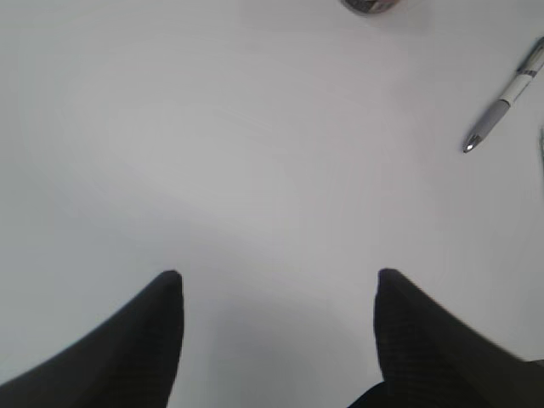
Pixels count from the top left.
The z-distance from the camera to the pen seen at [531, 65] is 34.5 cm.
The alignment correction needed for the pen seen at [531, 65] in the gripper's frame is 20.8 cm to the right and 4.4 cm up.
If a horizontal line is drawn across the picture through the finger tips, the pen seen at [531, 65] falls above it.
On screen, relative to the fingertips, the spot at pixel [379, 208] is higher.
